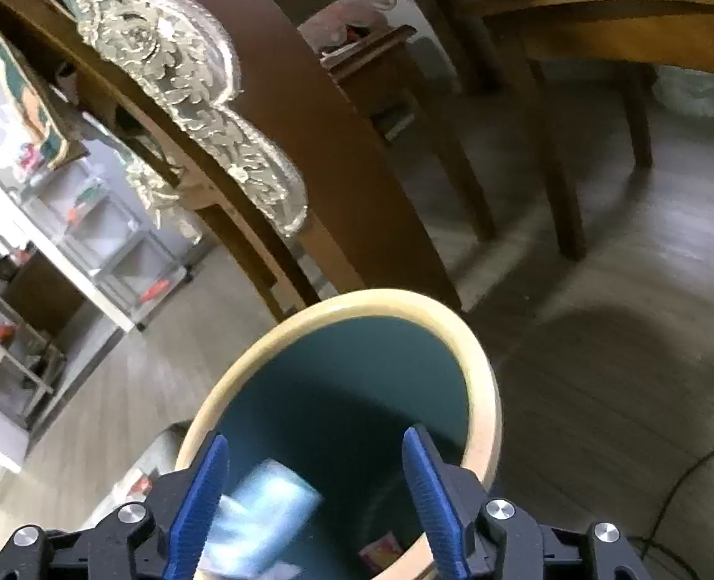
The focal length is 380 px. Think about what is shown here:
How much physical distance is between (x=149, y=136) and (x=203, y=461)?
0.676 metres

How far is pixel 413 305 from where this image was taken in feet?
0.892

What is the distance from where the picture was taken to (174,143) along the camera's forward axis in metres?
0.385

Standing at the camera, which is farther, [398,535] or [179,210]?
[179,210]

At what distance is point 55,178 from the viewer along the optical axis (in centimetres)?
123.9

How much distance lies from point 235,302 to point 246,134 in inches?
34.70

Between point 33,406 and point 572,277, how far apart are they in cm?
271.6

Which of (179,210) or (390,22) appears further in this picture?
(390,22)

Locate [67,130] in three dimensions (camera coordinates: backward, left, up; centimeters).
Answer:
(-35.7, 35.6, 22.1)

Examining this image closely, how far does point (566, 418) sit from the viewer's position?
0.395 meters

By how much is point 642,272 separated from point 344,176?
47.2 cm

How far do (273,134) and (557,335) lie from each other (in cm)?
43.9

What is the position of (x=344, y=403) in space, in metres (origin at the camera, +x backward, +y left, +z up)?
(-0.381, 0.012, -0.116)

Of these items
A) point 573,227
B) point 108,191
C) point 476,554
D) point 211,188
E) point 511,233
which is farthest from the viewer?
point 108,191

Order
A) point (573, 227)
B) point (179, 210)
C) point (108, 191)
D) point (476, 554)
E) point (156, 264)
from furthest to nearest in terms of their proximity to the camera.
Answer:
point (156, 264)
point (108, 191)
point (179, 210)
point (573, 227)
point (476, 554)

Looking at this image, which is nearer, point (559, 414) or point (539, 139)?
point (559, 414)

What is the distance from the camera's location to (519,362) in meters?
0.488

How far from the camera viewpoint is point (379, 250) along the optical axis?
0.374 m

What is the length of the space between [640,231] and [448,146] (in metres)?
0.366

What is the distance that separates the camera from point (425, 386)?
1.095 ft

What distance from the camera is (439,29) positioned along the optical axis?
4.011 feet

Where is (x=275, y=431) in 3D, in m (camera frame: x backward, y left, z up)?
(-0.350, 0.079, -0.137)

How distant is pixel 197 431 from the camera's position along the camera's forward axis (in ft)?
0.975
